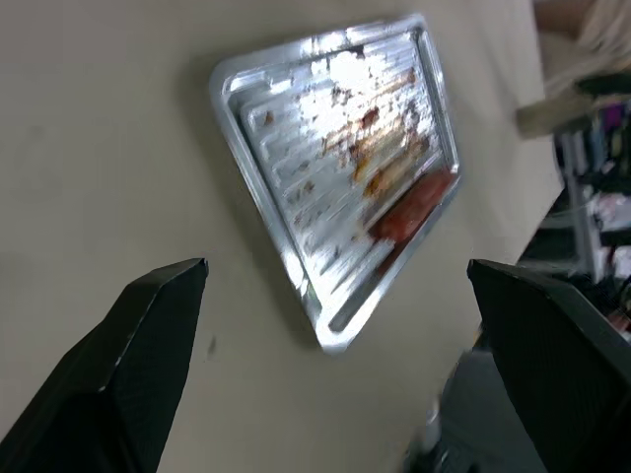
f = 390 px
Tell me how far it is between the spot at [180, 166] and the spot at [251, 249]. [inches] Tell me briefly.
The distance is about 2.0 inches.

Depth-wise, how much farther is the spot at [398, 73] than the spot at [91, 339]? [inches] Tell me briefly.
That's about 9.4 inches.

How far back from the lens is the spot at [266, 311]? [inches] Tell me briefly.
Somewhere near 7.4 inches.

